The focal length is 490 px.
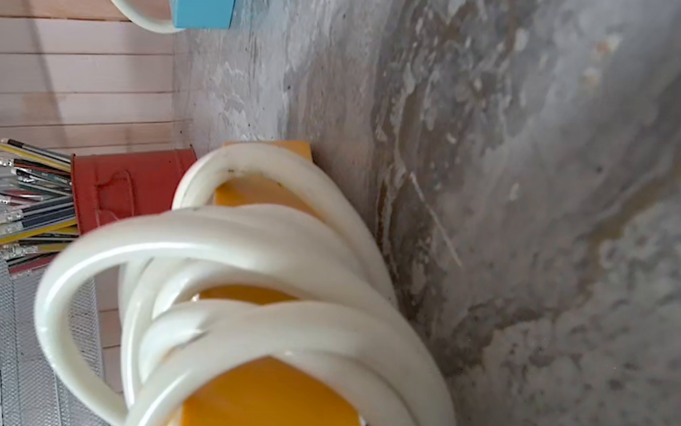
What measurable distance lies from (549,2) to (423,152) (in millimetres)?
40

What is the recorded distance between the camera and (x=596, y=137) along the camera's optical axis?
0.259ft

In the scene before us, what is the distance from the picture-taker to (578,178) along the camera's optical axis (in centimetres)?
8.2

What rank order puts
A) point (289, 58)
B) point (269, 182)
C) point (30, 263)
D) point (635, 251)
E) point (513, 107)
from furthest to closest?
point (30, 263), point (289, 58), point (269, 182), point (513, 107), point (635, 251)

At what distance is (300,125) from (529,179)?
12.0 centimetres

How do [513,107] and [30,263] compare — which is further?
[30,263]

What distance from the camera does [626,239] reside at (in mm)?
75

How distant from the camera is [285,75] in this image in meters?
0.209

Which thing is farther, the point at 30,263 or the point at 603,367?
the point at 30,263

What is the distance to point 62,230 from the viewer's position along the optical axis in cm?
41.0

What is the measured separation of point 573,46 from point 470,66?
0.024m

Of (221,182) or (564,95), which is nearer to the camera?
(564,95)

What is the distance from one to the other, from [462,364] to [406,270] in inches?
1.10

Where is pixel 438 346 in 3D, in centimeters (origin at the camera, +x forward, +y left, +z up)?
(11.8, -2.3, -3.0)

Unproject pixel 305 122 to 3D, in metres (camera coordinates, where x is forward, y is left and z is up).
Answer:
(0.190, 0.015, 0.030)

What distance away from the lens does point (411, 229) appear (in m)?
0.126

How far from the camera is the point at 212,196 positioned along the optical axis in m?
0.128

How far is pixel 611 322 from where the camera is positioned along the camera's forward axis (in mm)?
77

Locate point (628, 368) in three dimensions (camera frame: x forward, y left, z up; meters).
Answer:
(0.074, -0.041, -0.021)

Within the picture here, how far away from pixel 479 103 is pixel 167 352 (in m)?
0.074

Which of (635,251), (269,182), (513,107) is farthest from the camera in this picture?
(269,182)

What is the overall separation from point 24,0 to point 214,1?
14.35 inches

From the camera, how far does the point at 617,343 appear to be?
76 mm
